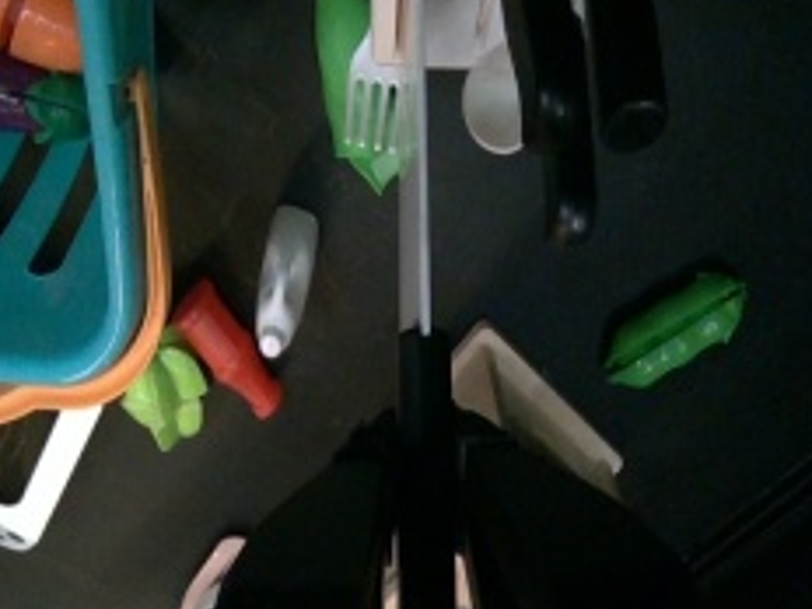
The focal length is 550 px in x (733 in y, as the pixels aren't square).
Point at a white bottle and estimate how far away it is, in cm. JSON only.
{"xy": [292, 250], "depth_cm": 29.4}
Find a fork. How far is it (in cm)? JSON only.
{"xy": [379, 99], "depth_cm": 27.4}
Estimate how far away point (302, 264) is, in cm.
29.6
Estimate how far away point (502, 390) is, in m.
0.344
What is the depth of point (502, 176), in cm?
31.5
